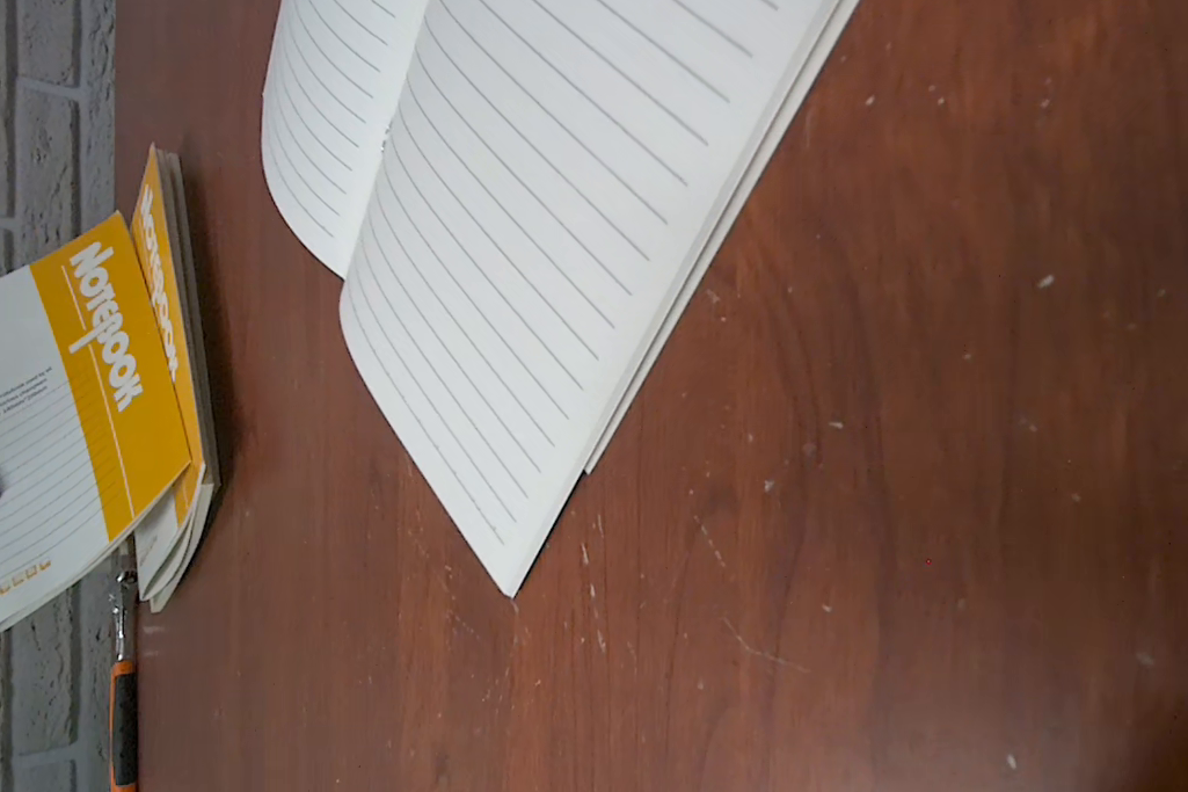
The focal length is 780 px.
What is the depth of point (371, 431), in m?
0.267
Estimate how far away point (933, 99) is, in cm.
11.7
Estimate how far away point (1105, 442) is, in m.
0.100
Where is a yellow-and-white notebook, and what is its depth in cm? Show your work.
Position in the image: (50, 399)
Opposite edges: (11, 273), (91, 568)
Apparent size = √((91 − 11)² + (568 − 273)²) = 306 px
Real size ≈ 17.0 cm
Distance from the camera = focal length × real size ÷ apparent size = 780 × 17.0 ÷ 306 = 43.3 cm
